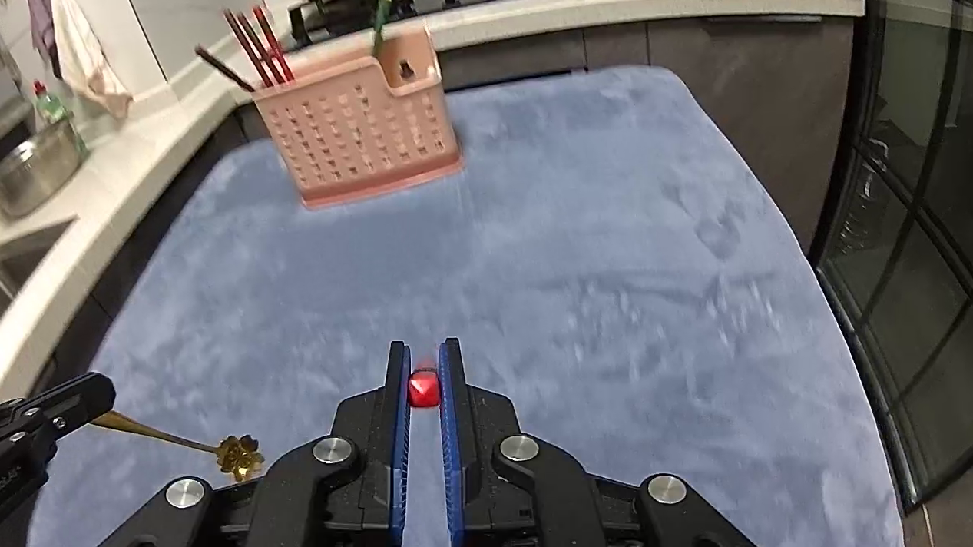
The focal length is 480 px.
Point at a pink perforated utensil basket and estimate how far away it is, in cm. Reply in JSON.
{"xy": [355, 127], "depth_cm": 46.0}
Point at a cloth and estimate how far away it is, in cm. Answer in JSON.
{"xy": [616, 276], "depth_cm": 34.3}
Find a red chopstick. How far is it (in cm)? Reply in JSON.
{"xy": [245, 41], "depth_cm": 46.3}
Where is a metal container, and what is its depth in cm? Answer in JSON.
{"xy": [48, 158], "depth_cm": 72.2}
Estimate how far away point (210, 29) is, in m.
1.024
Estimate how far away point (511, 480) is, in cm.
7.1
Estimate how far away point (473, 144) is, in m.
0.537
